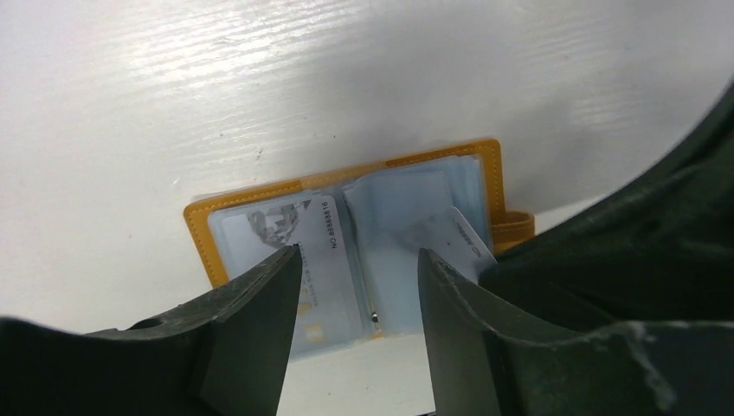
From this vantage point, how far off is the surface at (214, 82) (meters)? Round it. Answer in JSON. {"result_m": 0.17}
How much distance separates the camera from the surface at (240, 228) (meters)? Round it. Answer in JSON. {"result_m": 0.19}
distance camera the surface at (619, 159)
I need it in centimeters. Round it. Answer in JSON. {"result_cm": 20}
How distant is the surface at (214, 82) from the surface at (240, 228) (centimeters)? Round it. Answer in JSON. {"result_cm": 7}
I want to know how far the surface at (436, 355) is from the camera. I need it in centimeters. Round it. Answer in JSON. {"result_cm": 10}
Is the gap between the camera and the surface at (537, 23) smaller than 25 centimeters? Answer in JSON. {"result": true}
